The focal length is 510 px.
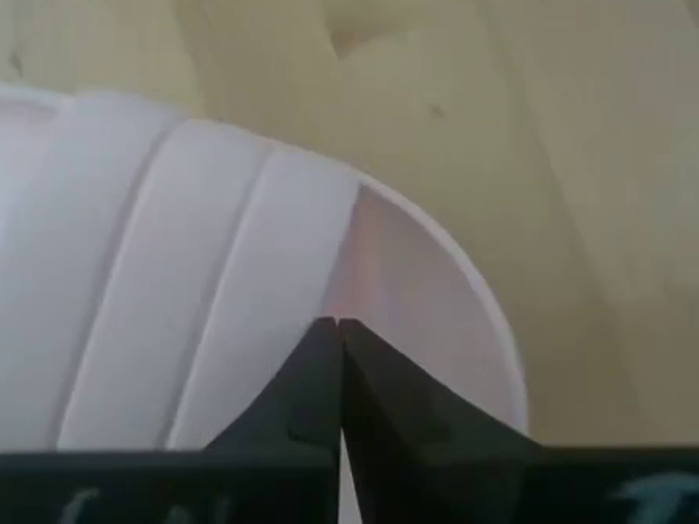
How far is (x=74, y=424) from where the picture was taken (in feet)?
0.362

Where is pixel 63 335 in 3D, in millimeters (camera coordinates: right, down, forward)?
(-65, 17, 110)

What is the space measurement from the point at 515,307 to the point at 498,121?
0.054 m

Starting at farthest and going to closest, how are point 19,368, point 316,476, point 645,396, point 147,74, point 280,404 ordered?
point 147,74
point 645,396
point 19,368
point 280,404
point 316,476

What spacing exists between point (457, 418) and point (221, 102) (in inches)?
5.30

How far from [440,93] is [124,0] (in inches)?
4.52

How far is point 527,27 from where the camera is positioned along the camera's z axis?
0.501 feet

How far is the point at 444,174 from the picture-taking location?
15.5cm

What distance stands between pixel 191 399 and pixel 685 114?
14.9 centimetres

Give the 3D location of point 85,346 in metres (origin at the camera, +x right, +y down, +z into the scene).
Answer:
(-0.060, 0.019, 0.110)

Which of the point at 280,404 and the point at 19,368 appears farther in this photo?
the point at 19,368

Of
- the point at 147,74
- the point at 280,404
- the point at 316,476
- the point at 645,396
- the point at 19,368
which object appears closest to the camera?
the point at 316,476

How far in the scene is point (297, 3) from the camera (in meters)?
0.162

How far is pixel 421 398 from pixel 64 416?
3.39 inches

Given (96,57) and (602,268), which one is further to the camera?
(96,57)

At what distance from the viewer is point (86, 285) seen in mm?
110

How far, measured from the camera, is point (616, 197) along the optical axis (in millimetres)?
149

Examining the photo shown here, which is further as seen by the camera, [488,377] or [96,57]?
[96,57]

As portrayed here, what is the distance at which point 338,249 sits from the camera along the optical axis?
4.45 inches

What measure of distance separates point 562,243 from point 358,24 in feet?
0.295

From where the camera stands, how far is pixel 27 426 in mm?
111

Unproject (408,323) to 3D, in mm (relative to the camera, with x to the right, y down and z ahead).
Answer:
(17, 18, 152)

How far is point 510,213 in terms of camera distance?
15.2 centimetres
